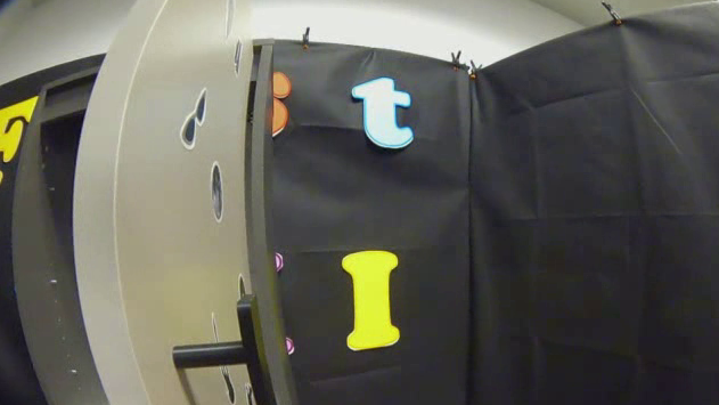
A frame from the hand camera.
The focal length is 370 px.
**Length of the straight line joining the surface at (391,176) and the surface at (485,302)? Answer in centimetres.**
roughly 55.3 cm

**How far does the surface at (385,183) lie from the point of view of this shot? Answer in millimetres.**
roughly 1137 mm

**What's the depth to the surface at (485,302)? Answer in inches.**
roughly 43.6 in

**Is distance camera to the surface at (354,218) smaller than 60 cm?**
no

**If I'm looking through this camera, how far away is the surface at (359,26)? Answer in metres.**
roughly 1.294 m

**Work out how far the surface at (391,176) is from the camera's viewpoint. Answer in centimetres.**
roughly 114.4 cm

